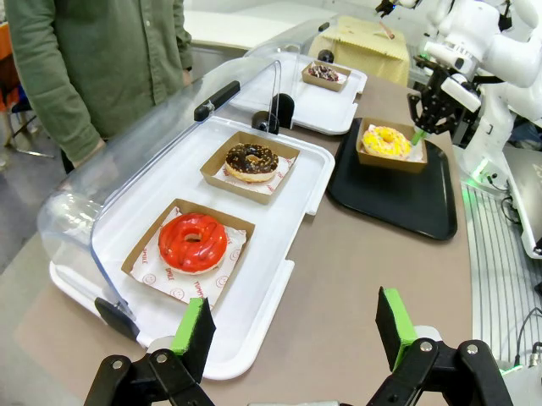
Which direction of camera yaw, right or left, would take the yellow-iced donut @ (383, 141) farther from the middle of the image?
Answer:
Left
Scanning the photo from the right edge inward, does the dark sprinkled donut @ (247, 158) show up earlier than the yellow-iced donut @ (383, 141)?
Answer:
No
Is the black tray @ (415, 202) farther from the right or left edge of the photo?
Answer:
Left
